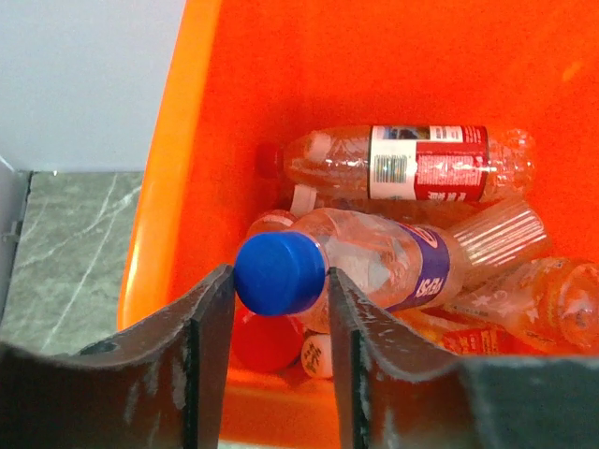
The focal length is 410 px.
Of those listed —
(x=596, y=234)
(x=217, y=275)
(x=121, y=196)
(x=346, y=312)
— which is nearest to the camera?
(x=346, y=312)

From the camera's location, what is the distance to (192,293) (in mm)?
107

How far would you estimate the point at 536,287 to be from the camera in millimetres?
270

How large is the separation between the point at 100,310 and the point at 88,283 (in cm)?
4.0

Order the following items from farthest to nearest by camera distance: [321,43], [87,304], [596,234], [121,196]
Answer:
1. [121,196]
2. [87,304]
3. [321,43]
4. [596,234]

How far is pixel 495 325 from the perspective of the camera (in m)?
0.296

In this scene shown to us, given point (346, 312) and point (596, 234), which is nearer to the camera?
point (346, 312)

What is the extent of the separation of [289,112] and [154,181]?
25.4 centimetres

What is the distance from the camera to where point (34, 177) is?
57.2 centimetres

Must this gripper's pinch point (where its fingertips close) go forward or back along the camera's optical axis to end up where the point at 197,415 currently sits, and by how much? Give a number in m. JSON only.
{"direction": "back", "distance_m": 0.068}

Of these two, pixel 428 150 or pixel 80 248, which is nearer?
pixel 428 150

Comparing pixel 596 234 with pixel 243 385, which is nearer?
pixel 243 385

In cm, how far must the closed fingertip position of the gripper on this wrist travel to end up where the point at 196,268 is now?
5.0

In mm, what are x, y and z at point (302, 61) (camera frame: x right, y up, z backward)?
(3, 140, -346)

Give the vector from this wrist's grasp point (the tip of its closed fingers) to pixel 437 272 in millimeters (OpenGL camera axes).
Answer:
(94, -12, -108)

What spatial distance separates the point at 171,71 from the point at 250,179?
0.470ft

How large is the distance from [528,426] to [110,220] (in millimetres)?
591

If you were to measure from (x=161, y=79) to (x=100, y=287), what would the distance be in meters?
0.275

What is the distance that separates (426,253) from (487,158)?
0.355ft

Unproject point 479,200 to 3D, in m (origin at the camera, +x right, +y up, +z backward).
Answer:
(0.142, 0.019, -0.317)

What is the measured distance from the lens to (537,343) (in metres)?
0.266

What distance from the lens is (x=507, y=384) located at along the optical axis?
1.28 inches

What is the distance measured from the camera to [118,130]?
511 mm

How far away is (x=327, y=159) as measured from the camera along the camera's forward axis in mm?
351

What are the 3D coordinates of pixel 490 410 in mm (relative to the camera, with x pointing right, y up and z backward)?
(15, -15, -31)

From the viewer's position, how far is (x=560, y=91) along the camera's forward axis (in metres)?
0.329

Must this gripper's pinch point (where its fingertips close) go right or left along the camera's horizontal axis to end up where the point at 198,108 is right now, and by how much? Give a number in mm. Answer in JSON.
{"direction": "left", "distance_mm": 38}
